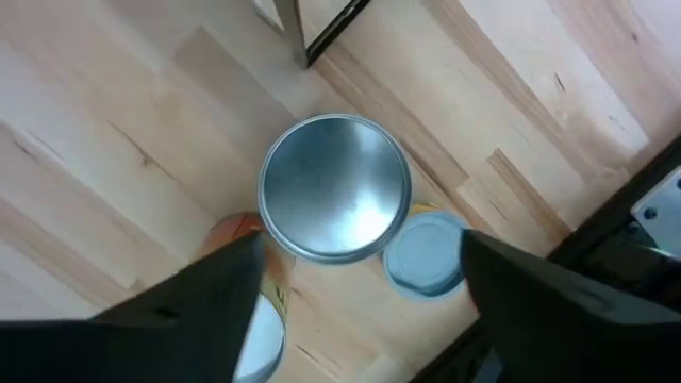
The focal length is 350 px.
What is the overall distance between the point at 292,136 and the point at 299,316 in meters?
0.178

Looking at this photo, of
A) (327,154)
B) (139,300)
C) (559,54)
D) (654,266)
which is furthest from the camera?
(559,54)

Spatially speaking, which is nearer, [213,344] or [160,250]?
[213,344]

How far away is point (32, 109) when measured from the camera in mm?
225

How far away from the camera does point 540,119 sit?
248mm

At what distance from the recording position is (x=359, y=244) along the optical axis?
0.516 ft

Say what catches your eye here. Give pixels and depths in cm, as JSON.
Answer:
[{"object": "silver-topped can", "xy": [335, 188], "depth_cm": 14.9}]

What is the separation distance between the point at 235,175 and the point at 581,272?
262 mm

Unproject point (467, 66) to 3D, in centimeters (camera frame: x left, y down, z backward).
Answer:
(-8.9, -8.4, -23.7)

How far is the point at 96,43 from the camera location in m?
0.219

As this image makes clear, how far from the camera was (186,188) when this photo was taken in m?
0.244

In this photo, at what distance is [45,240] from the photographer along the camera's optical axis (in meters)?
0.245

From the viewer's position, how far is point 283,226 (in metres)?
0.151

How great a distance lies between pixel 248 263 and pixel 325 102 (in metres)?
0.165

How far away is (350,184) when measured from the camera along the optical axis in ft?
0.488

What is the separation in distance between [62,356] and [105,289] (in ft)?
0.882

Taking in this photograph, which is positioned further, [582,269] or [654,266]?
[582,269]

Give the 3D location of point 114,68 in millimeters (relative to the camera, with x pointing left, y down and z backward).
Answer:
(146, -79, -223)
